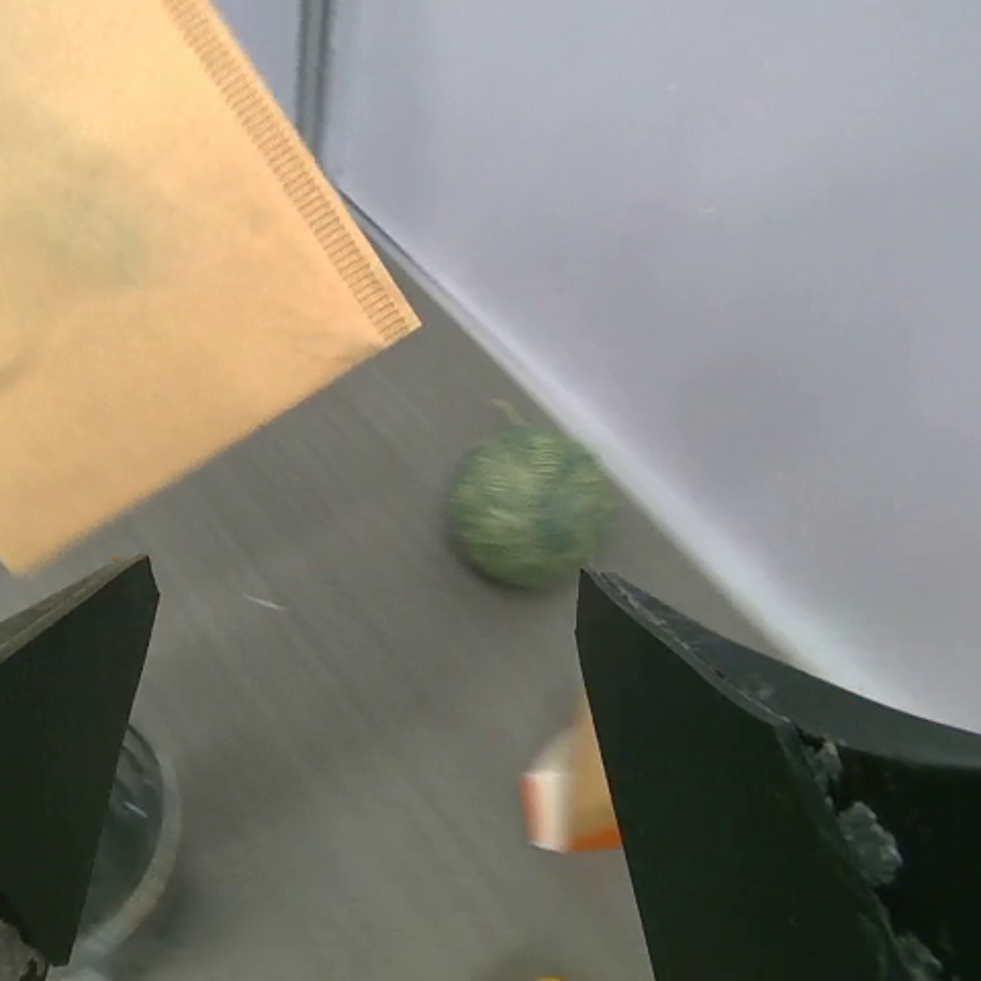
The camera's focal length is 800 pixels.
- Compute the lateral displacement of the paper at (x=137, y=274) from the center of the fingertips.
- 5 cm left
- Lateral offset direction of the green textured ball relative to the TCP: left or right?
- right
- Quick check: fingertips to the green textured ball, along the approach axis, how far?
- 27 cm
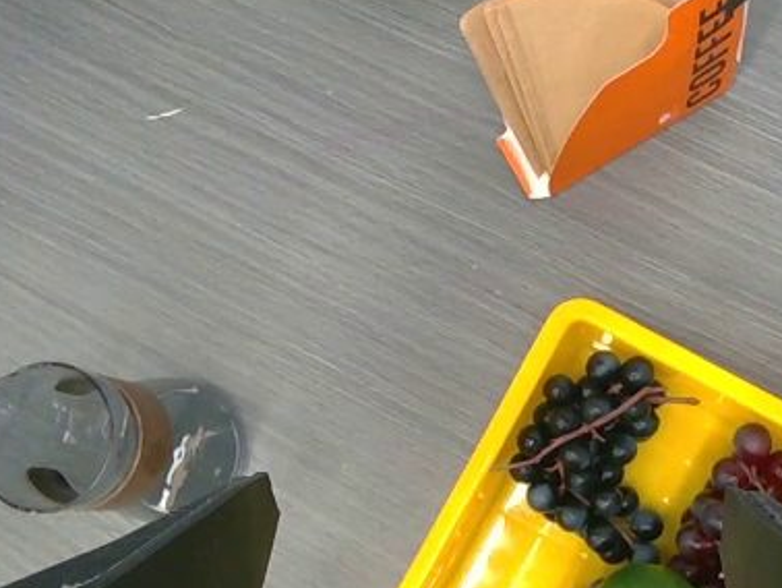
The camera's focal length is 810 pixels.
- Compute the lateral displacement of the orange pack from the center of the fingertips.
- 6 cm right
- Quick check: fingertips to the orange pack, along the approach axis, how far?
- 35 cm
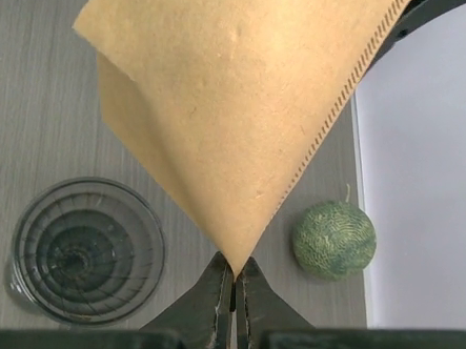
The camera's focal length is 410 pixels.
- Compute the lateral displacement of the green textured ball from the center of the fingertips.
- 13 cm right
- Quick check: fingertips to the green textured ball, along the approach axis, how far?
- 26 cm
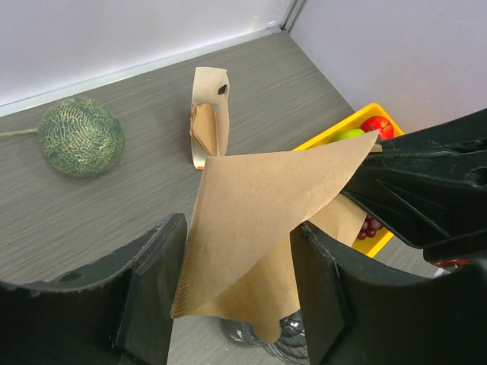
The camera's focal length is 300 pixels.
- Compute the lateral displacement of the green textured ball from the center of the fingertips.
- 22 cm left
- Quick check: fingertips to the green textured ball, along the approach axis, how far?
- 23 cm
